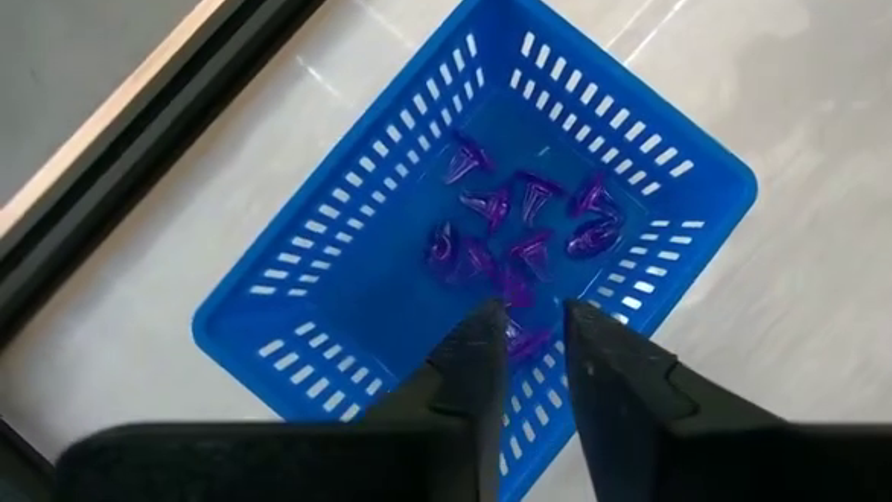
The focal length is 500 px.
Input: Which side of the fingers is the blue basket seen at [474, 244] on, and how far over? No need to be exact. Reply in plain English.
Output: 2 centimetres to the left.
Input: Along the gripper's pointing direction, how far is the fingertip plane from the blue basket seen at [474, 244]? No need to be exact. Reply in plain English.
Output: 10 centimetres from the fingertips.
